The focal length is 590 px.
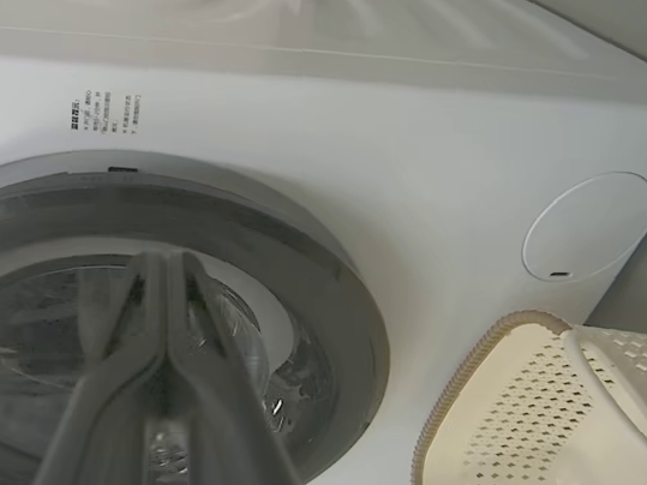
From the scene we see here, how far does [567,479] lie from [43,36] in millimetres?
618

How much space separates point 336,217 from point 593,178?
0.600 ft

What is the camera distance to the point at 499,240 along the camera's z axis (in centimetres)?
50.7

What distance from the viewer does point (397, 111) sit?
1.336 feet

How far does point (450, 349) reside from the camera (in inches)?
23.05

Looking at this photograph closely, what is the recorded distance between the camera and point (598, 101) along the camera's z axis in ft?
1.46

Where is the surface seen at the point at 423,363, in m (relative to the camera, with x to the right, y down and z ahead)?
(0.084, 0.106, 0.593)

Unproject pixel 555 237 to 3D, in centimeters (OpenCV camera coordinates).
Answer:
(16.9, -0.7, 51.6)

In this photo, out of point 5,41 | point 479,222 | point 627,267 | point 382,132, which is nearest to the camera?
point 5,41

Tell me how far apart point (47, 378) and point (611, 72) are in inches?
20.58

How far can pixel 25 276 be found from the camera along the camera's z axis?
1.306 ft

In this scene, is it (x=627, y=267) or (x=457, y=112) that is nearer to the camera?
(x=457, y=112)

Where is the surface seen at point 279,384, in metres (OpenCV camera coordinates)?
(-0.038, 0.119, 0.522)

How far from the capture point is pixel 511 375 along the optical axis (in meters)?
0.58

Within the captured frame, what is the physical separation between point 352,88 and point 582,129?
6.55 inches

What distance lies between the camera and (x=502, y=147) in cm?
44.7

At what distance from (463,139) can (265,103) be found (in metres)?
0.14

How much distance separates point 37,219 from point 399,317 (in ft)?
1.04

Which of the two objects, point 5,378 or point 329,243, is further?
point 5,378

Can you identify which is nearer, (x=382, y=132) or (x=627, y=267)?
(x=382, y=132)

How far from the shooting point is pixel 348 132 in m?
0.41

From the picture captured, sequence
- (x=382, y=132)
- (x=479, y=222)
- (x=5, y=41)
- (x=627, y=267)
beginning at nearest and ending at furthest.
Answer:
(x=5, y=41), (x=382, y=132), (x=479, y=222), (x=627, y=267)

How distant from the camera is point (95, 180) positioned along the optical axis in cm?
34.2
